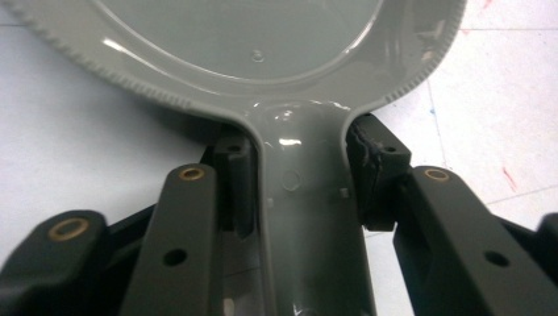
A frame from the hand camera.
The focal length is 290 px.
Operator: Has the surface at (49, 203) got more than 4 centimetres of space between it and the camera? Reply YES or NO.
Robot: YES.
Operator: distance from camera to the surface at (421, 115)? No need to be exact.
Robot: It's 14 centimetres away.
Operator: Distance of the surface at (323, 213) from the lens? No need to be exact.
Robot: It's 9 centimetres away.
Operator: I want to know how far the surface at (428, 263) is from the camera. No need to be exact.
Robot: Approximately 7 centimetres.
